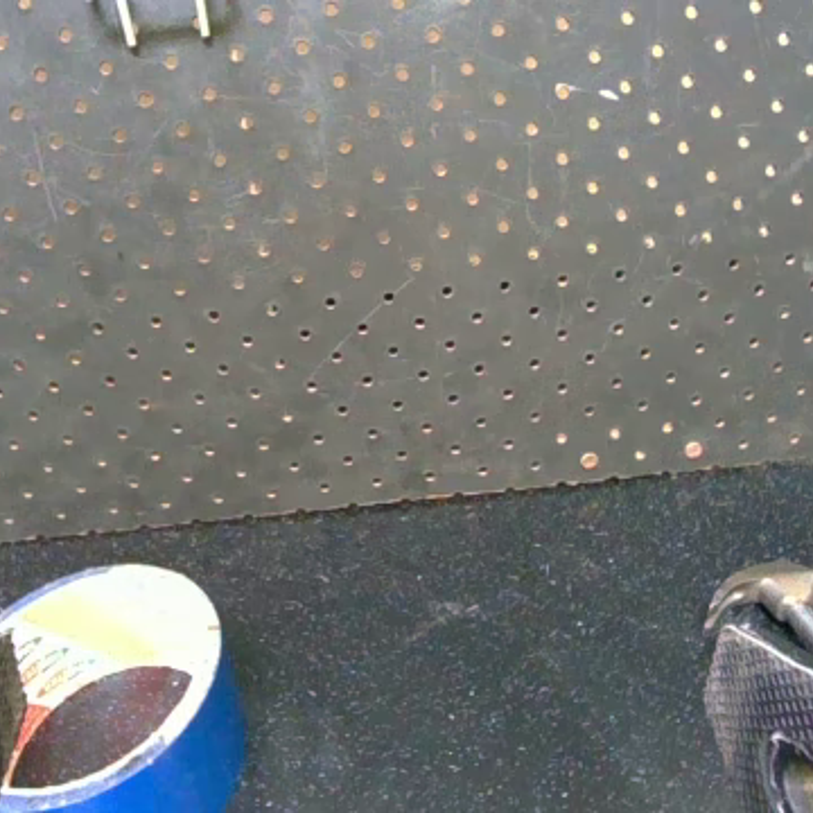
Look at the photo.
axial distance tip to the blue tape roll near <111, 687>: 0.12 m
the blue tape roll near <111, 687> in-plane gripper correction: 0.10 m to the left / 0.15 m down
